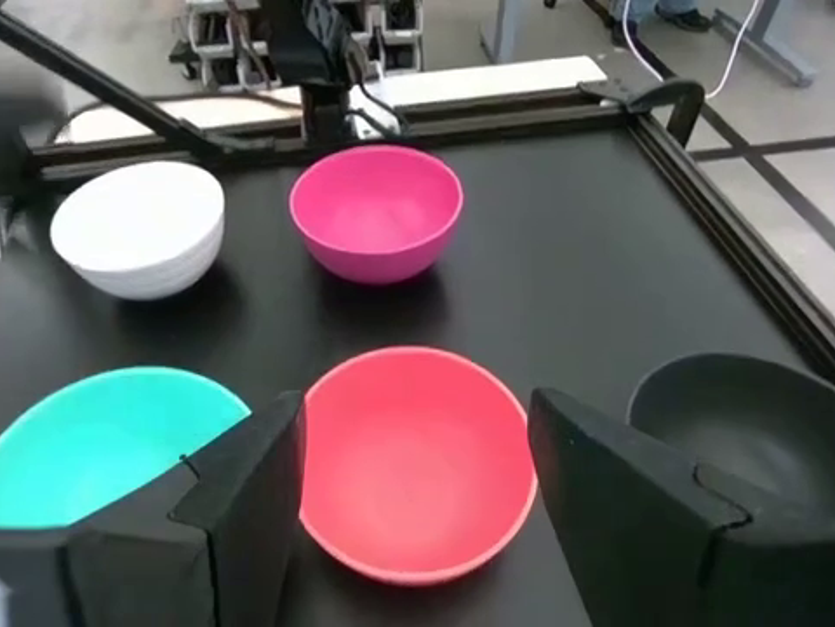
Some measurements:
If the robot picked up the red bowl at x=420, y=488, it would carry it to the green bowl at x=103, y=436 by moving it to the left in the frame.
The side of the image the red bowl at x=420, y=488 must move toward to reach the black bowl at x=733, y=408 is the right.
